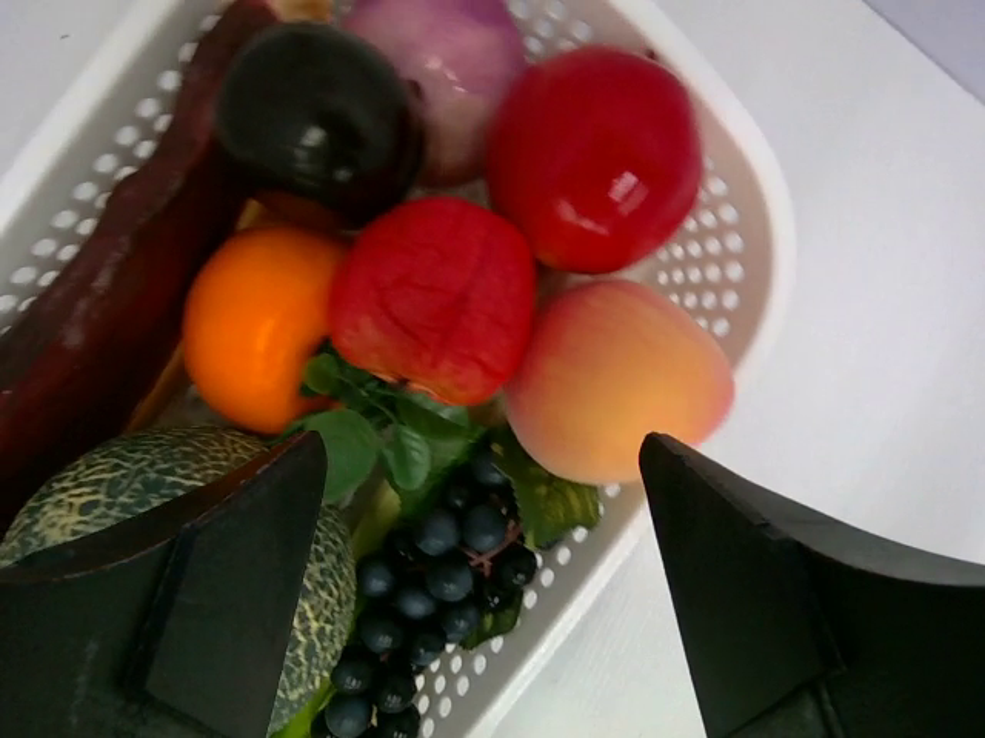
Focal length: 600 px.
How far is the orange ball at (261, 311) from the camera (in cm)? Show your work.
True size ≈ 7.3 cm
Edge pixels: (246, 426), (273, 226)
Size in pixels = √((273 - 246)² + (426 - 226)²) = 202 px
Distance from the camera = focal length × true size / size in pixels = 600 × 7.3 / 202 = 21.7 cm
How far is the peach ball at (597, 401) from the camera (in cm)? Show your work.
True size ≈ 7.4 cm
Edge pixels: (541, 462), (683, 311)
Size in pixels = √((683 - 541)² + (462 - 311)²) = 207 px
Distance from the camera = focal length × true size / size in pixels = 600 × 7.4 / 207 = 21.4 cm
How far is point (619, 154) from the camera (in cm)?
19.0
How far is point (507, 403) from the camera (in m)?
0.221
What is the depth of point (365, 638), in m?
0.236
